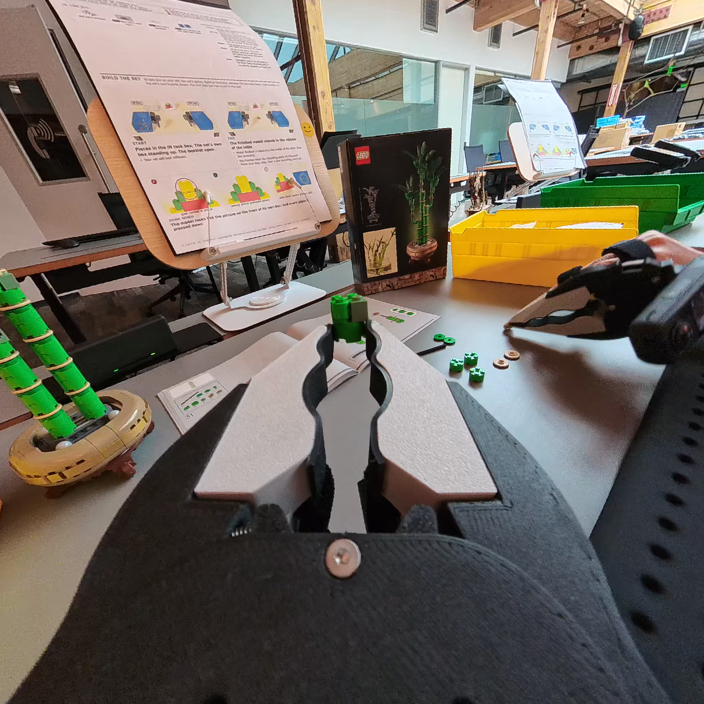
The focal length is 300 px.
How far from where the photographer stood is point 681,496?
18.7 centimetres

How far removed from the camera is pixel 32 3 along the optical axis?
2.58 metres

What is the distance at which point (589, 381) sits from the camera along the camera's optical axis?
12.42 inches

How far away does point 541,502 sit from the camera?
6.2 cm

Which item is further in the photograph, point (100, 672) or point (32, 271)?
point (32, 271)

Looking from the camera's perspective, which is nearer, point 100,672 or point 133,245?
point 100,672

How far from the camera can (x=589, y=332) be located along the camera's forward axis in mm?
349

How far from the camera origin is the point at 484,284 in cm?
58.2

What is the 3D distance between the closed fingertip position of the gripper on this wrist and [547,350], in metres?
0.33

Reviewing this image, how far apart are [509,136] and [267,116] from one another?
1.10m

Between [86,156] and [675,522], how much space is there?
4.59 metres

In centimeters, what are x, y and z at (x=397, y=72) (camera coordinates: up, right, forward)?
(456.0, 73.9, 481.8)

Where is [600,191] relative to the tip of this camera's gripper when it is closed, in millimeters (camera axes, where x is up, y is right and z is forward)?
(364, 588, 546)

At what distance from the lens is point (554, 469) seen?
0.23 m

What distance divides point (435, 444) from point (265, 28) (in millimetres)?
5061

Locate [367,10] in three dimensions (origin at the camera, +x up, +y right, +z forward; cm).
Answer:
(471.8, 21.5, 408.0)

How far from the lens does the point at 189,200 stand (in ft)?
1.43

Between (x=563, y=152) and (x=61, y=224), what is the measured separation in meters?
4.56

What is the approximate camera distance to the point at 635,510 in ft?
0.60

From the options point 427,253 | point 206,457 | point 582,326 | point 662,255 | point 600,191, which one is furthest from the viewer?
point 600,191

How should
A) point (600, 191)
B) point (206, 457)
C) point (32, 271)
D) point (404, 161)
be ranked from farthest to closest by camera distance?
point (32, 271) > point (600, 191) > point (404, 161) > point (206, 457)

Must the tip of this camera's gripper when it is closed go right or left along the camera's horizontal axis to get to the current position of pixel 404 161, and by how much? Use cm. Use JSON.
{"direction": "right", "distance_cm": 9.2}

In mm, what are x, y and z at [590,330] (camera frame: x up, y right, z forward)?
(25, 279, 345)

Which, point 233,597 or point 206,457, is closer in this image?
point 233,597

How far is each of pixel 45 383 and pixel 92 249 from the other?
1287 millimetres

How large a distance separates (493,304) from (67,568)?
58.4 cm

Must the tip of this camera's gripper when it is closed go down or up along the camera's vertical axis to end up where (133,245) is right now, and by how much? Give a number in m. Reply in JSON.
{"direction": "up", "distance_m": 0.468}
